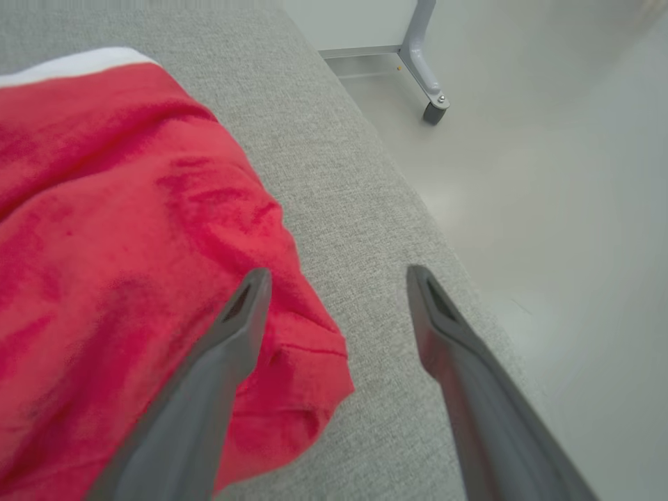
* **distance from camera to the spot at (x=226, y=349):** 78 mm
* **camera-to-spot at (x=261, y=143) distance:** 192 mm
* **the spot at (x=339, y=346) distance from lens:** 136 mm
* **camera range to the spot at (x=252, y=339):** 89 mm
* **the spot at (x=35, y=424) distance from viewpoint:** 80 mm
